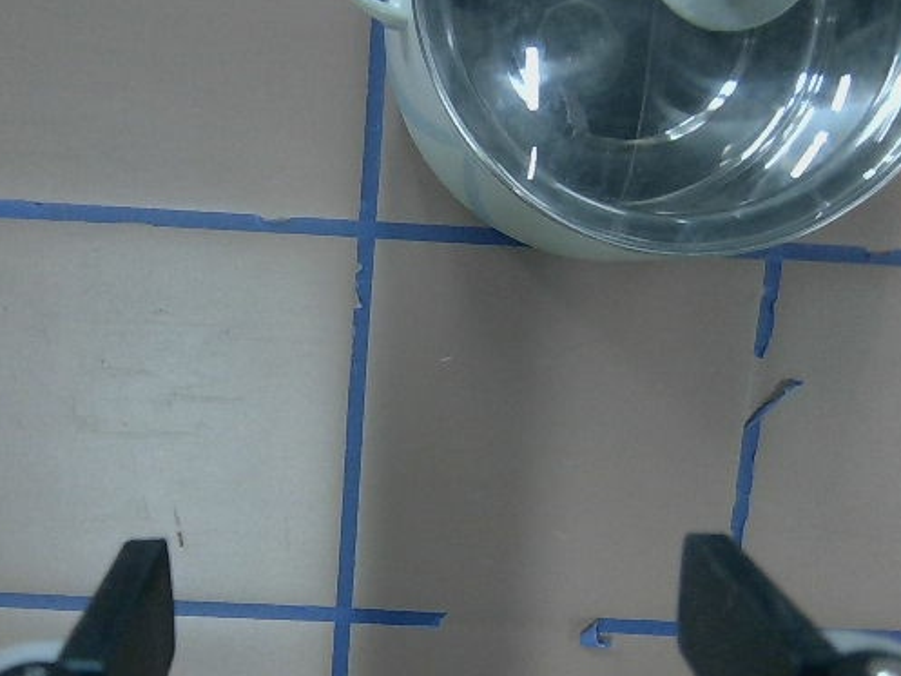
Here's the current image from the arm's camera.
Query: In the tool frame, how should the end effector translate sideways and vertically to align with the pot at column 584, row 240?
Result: right 8.0 cm, up 4.4 cm
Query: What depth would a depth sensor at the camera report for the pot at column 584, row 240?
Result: about 36.8 cm
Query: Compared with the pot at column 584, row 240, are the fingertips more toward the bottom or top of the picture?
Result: bottom
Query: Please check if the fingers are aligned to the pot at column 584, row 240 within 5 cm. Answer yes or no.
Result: no
